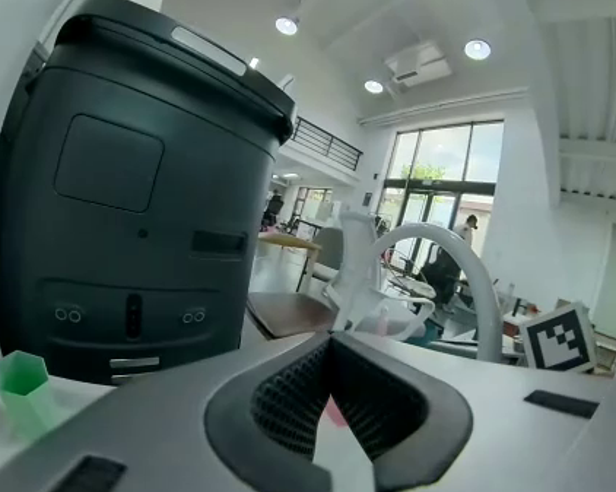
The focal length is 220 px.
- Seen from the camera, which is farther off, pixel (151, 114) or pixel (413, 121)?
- Pixel (413, 121) is deeper.
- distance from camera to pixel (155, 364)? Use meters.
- Estimated at 0.39 meters.
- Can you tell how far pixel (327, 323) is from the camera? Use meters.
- That's 0.88 meters.
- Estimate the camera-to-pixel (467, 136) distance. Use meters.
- Its depth is about 4.28 meters.
